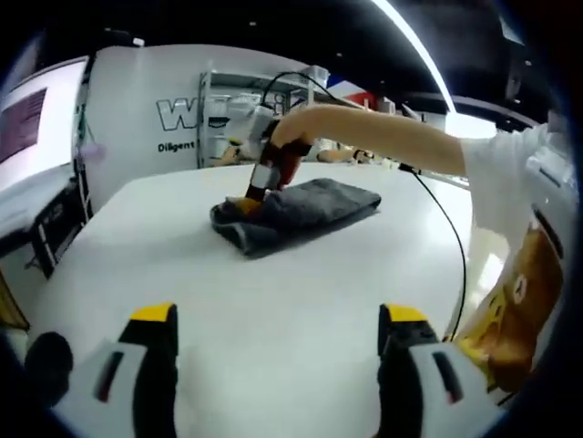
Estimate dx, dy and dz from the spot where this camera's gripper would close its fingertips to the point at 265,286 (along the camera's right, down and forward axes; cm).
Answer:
(-2.2, 2.1, 7.4)

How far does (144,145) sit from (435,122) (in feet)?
23.685

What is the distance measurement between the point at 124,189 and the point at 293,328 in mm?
925

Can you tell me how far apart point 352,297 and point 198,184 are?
65.7cm

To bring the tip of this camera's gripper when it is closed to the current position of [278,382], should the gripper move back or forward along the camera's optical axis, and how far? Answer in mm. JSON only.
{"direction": "back", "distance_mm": 27}

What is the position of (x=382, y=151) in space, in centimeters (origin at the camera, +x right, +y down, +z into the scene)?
(15.4, -11.2, 27.3)

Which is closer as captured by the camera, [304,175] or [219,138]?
[304,175]

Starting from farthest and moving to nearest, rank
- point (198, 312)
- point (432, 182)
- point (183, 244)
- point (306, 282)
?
point (432, 182), point (183, 244), point (306, 282), point (198, 312)

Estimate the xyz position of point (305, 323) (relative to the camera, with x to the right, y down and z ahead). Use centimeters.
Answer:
(1.6, 9.1, 15.2)

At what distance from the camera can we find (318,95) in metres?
2.842

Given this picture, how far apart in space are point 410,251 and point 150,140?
8.815 ft

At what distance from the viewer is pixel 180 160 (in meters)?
2.172

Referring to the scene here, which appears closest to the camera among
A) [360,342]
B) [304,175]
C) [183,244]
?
[360,342]

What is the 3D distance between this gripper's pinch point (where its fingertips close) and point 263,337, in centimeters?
5.1

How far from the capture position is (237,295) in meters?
0.182

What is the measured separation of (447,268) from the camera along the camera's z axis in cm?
21.4

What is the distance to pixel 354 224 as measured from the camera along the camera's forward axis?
365 mm

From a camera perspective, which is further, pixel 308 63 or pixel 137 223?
pixel 308 63

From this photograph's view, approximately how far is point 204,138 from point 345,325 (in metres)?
2.552

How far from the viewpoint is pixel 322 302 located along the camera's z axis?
178mm

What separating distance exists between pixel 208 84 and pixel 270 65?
1.332 meters

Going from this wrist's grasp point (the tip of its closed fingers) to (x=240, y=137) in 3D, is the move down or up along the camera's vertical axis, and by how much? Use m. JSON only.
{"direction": "up", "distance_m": 0.182}

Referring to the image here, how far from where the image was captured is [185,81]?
178.1 centimetres

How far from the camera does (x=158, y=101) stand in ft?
5.523

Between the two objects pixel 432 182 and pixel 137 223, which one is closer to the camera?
pixel 137 223

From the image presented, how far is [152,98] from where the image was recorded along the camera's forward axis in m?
1.604

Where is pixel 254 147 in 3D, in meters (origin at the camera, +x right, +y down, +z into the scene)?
(-0.053, -0.115, 0.290)
